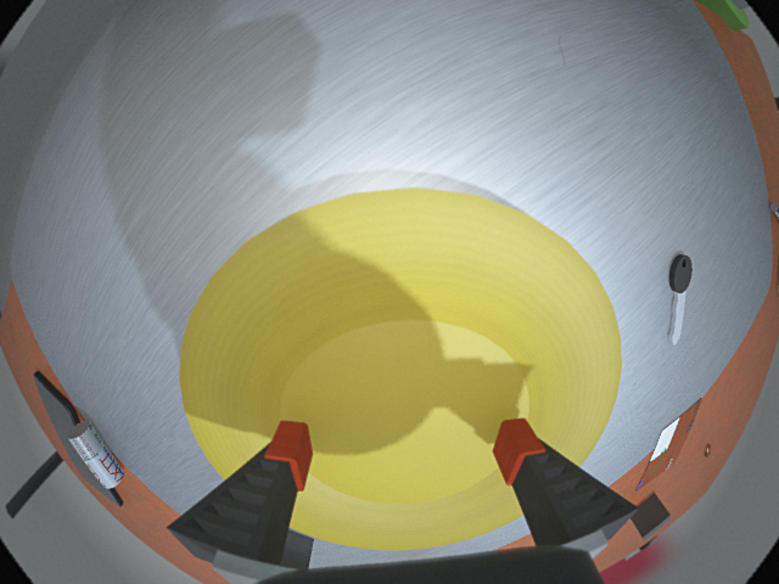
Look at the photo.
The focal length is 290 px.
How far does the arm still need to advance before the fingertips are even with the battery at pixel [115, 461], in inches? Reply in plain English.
The remaining forward travel before the fingers are even with the battery at pixel [115, 461] is 0.3 inches.

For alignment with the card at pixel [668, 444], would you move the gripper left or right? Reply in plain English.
To line up with the card at pixel [668, 444], the gripper must shift right.

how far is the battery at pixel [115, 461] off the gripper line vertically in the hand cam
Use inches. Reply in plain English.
Relative to where the jaws point in the wrist view, the battery at pixel [115, 461] is 3.1 inches down.

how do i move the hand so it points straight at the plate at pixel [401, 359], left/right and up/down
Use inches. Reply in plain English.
To line the gripper up with the plate at pixel [401, 359], it should move 0.1 inches to the left and 1.4 inches up.

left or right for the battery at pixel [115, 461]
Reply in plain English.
Compared with the jaws, the battery at pixel [115, 461] is off to the left.

